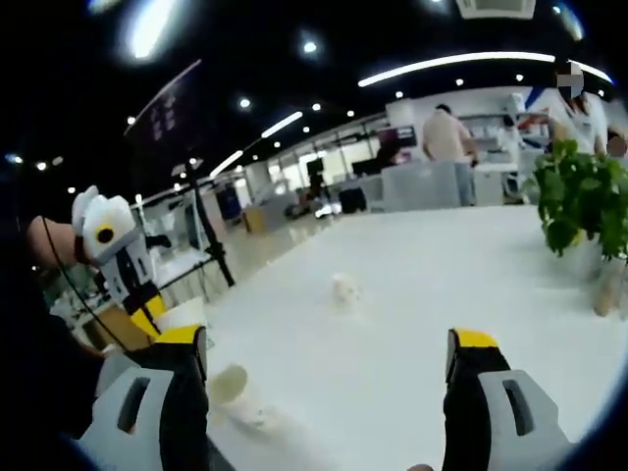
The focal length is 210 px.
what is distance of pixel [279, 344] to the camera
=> About 39.0 centimeters.
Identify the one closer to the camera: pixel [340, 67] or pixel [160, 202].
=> Pixel [340, 67].
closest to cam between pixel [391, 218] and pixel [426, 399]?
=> Pixel [426, 399].
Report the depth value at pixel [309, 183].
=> About 540.2 centimeters.
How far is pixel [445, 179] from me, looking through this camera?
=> About 92.3 centimeters.
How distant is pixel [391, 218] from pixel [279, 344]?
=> About 86.1 centimeters.
